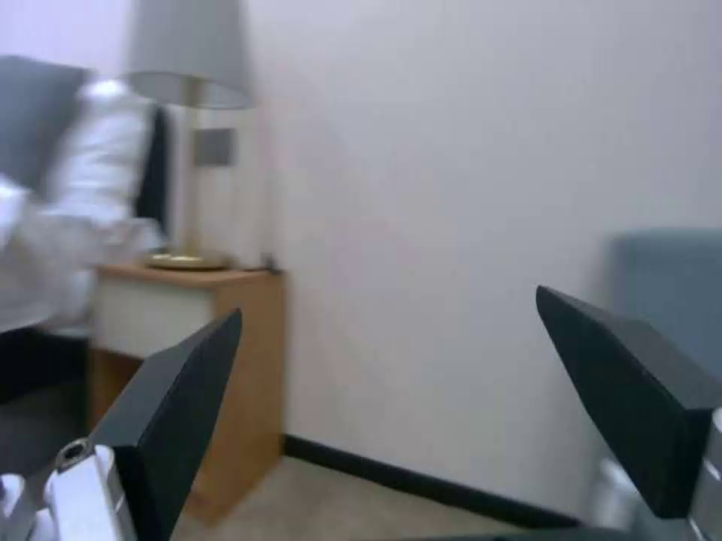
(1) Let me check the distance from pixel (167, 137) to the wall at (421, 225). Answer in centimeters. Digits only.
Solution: 88.9
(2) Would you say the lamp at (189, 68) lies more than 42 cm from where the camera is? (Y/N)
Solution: Y
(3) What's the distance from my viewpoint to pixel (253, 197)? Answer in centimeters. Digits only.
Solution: 116.2
